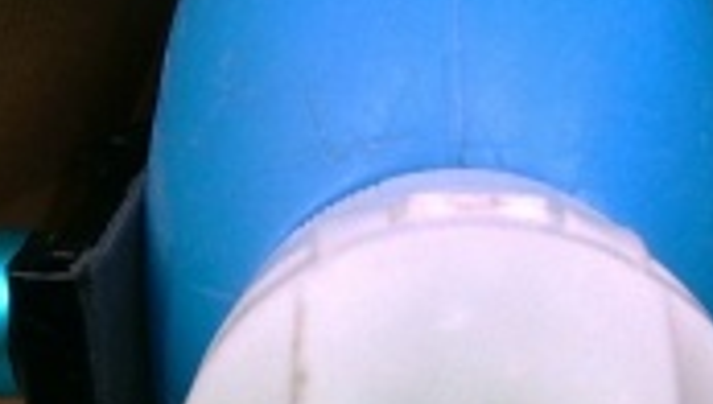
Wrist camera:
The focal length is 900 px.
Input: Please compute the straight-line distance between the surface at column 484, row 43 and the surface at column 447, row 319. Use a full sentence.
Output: A straight line from the surface at column 484, row 43 to the surface at column 447, row 319 would be 1 inch long.
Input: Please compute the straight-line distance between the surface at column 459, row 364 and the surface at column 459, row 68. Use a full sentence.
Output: A straight line from the surface at column 459, row 364 to the surface at column 459, row 68 would be 1 inch long.
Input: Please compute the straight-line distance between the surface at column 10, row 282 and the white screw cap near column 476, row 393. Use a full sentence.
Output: A straight line from the surface at column 10, row 282 to the white screw cap near column 476, row 393 would be 2 inches long.
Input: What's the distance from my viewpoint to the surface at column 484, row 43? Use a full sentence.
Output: The photo places the surface at column 484, row 43 at a depth of 3 inches.
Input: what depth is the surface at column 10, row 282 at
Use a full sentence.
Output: Relative to the camera, the surface at column 10, row 282 sits at a depth of 3 inches.
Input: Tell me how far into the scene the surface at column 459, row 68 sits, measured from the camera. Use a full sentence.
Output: The scene depth at the surface at column 459, row 68 is 3 inches.
